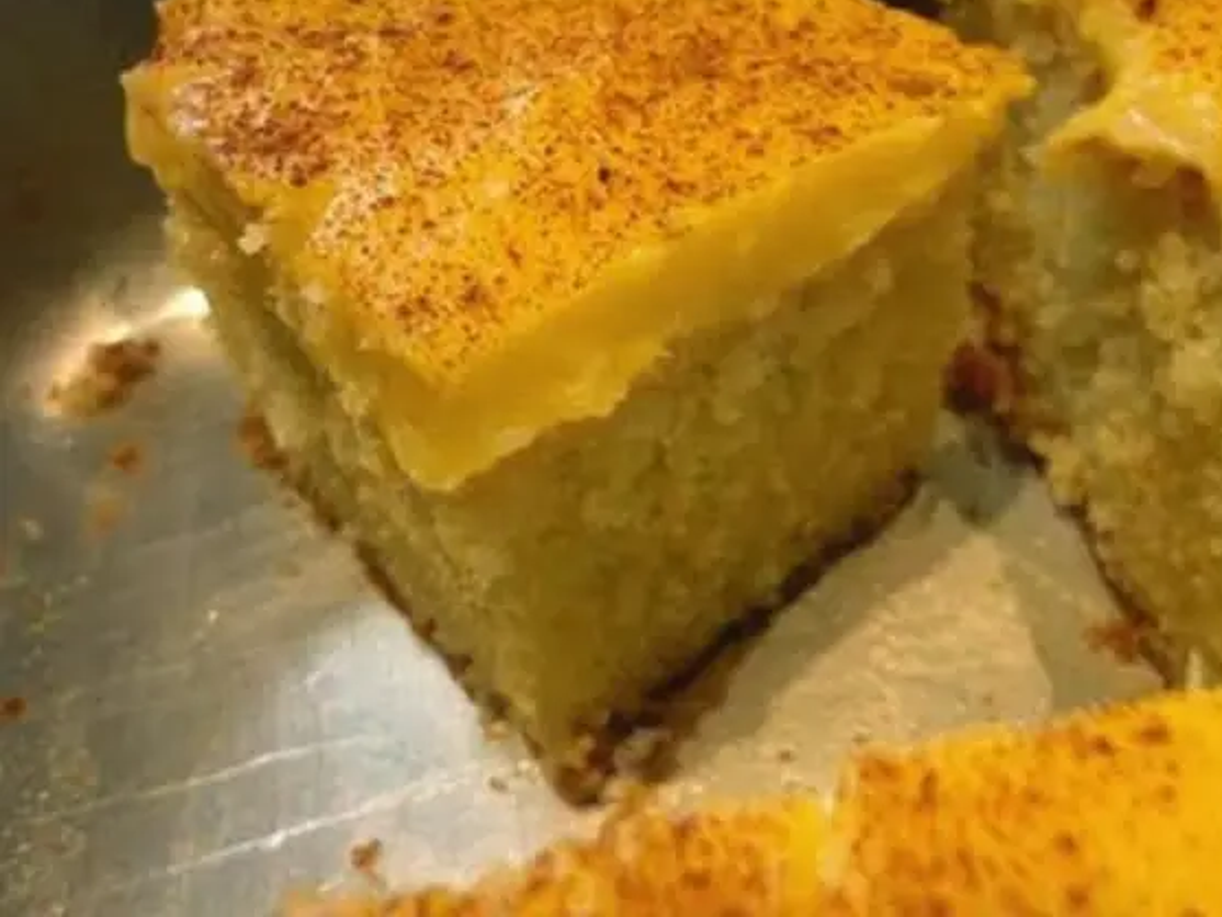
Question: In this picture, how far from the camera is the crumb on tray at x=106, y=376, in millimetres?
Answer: about 284 millimetres

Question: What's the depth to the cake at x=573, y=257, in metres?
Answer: about 0.223 metres

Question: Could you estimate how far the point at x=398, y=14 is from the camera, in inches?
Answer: about 9.7 inches

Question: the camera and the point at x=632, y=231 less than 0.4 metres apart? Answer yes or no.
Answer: yes

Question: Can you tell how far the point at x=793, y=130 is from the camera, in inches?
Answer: about 9.2 inches

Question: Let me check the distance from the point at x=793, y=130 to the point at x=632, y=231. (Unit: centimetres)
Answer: about 1.6 centimetres

